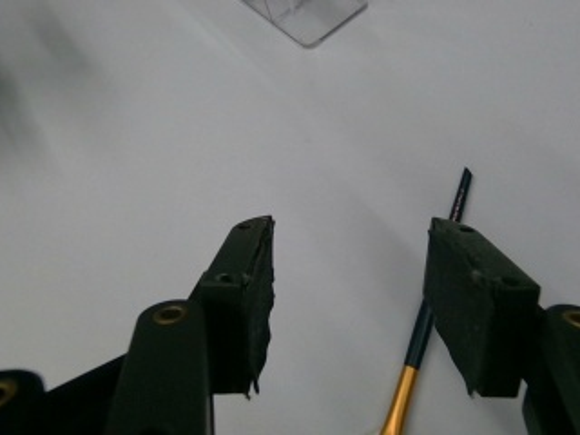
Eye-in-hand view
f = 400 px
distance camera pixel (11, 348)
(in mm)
243 millimeters
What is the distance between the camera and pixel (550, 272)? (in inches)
7.0 inches
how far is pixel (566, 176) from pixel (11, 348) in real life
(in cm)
32.7 centimeters
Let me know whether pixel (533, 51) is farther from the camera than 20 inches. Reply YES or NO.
NO
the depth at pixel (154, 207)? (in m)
0.257 meters
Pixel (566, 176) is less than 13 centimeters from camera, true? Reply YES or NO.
NO
